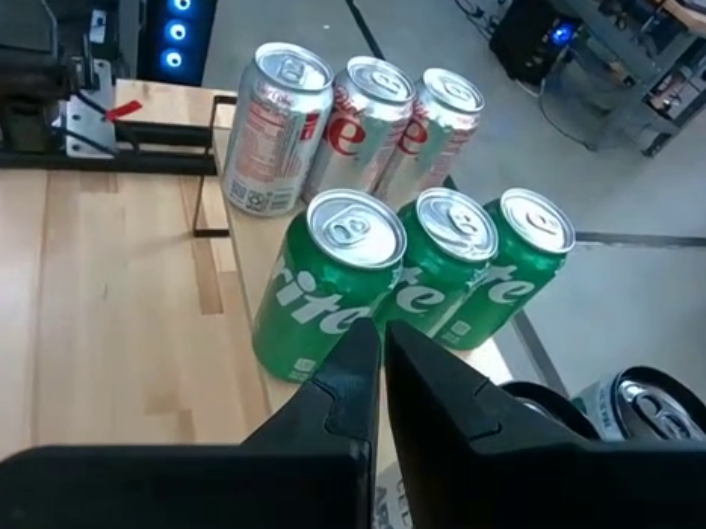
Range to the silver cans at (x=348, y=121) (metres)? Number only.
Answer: 0.35
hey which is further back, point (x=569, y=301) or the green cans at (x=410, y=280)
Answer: point (x=569, y=301)
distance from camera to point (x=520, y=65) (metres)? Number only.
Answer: 3.16
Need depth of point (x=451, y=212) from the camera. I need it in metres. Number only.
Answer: 0.28
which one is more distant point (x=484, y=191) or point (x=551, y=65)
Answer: point (x=551, y=65)
